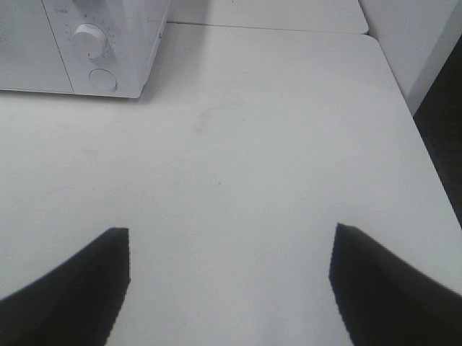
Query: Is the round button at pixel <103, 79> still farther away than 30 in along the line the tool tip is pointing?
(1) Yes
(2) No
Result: (2) No
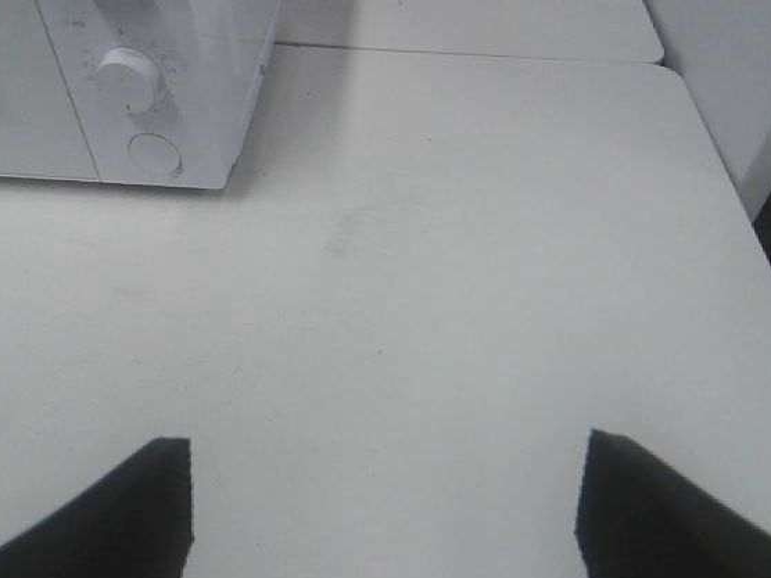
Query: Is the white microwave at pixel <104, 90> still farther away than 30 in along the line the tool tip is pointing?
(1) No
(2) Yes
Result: (1) No
